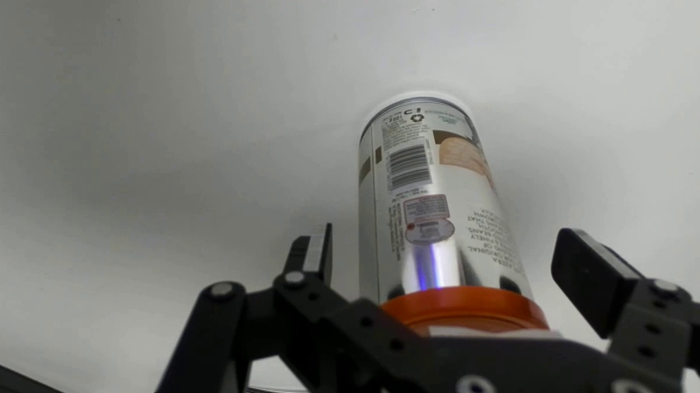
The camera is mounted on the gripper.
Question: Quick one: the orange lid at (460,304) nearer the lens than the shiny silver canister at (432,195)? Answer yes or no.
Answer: yes

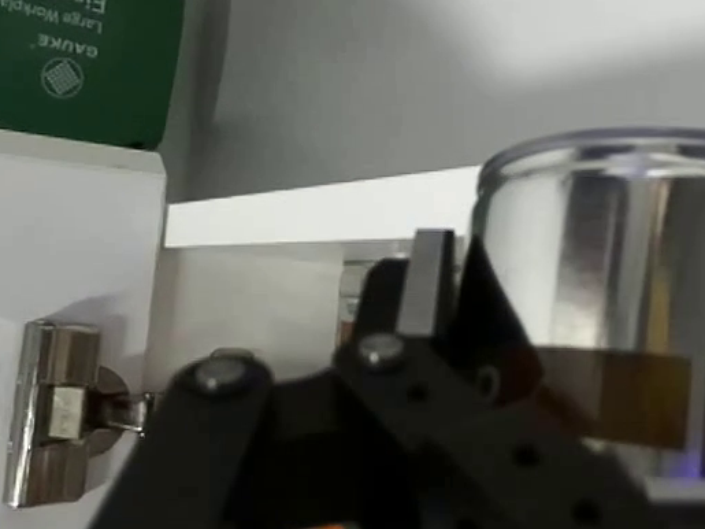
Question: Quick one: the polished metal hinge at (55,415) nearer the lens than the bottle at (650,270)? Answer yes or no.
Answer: no

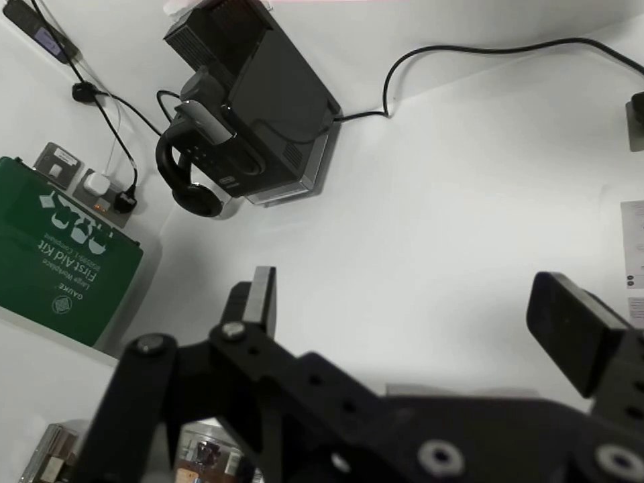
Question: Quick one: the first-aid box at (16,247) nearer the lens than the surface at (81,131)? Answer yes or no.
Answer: yes

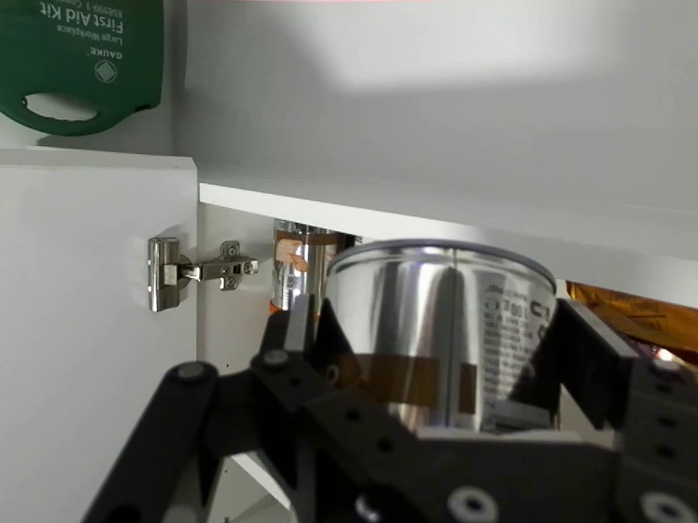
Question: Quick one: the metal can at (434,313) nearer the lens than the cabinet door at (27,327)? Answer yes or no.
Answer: yes

